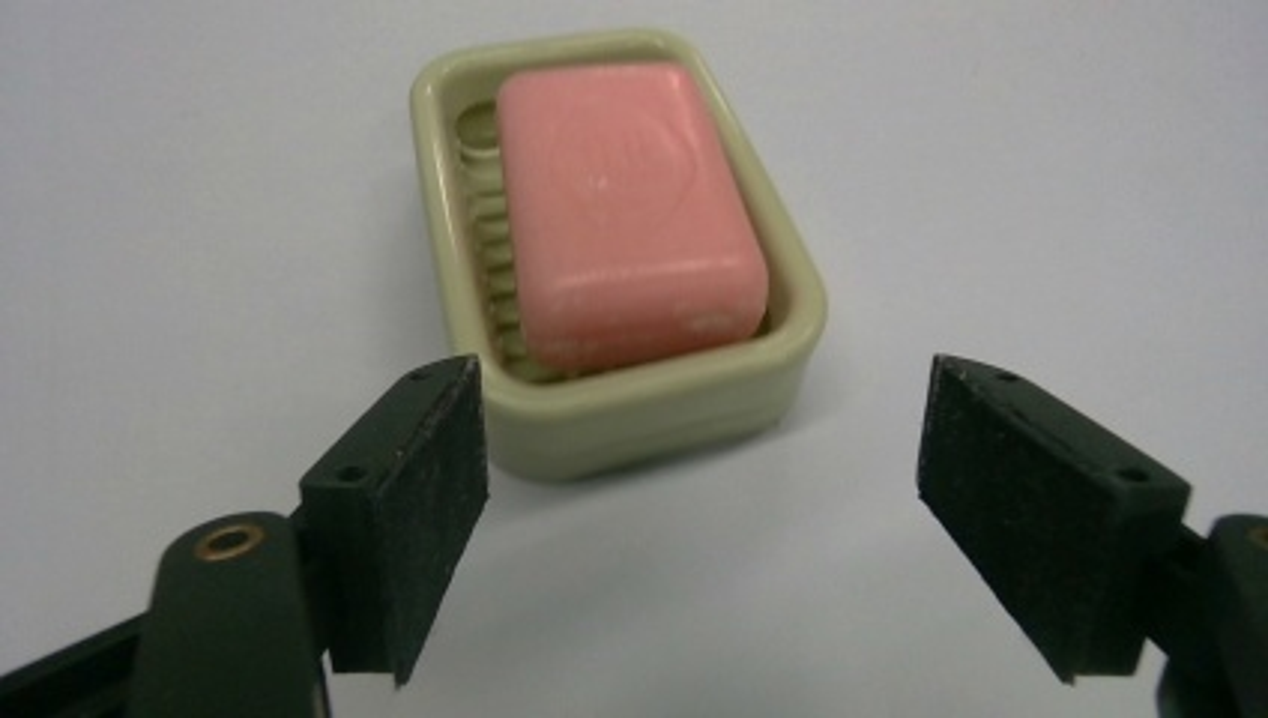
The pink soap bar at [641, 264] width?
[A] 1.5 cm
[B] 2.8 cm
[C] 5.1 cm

C

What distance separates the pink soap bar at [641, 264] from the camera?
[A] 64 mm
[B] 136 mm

B

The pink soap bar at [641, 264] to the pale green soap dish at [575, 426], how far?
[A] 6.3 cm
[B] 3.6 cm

B

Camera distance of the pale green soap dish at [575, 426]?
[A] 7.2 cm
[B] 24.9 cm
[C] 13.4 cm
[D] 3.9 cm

C

